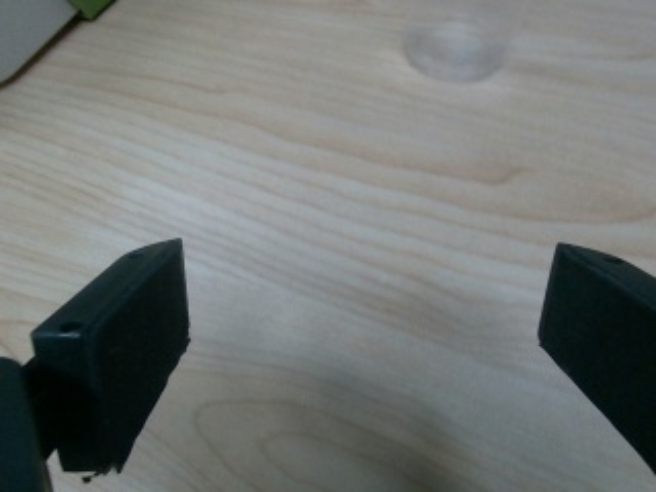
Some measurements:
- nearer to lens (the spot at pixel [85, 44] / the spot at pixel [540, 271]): The spot at pixel [540, 271].
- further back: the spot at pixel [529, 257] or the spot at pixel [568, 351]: The spot at pixel [529, 257].
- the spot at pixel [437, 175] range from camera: 18 cm.
